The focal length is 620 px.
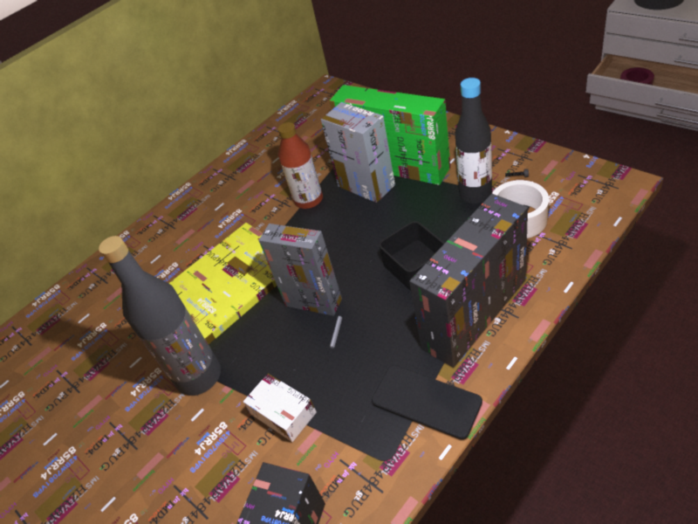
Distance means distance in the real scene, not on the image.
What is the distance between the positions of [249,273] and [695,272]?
1.482 metres

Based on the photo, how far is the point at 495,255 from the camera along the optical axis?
2.812 ft

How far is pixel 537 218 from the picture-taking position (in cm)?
102.6

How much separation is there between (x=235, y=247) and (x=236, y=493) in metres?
0.460

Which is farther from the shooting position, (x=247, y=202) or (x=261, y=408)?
(x=247, y=202)

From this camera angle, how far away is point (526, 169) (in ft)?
3.761

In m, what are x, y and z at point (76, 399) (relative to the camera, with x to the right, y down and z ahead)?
(-0.439, 0.221, 1.002)

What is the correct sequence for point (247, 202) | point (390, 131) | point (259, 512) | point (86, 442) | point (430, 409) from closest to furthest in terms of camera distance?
point (259, 512) < point (430, 409) < point (86, 442) < point (390, 131) < point (247, 202)

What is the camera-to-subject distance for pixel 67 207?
115.9 centimetres

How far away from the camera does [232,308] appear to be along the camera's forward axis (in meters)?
1.047

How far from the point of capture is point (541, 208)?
40.43 inches

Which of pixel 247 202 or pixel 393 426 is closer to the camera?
pixel 393 426

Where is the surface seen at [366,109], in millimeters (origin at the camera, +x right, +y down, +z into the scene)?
(31, -278, 1134)

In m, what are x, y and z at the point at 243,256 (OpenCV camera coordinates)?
(-0.191, -0.010, 1.128)

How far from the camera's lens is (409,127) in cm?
111.3

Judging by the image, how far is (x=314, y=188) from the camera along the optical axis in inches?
46.62

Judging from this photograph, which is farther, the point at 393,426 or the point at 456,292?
the point at 393,426

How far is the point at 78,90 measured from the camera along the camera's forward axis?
3.571ft

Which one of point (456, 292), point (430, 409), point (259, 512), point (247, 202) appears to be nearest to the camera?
point (259, 512)

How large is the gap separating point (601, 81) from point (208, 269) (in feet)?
5.787

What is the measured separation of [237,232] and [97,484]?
19.36 inches

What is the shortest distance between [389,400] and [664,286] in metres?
1.363

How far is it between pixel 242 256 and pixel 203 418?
315 mm
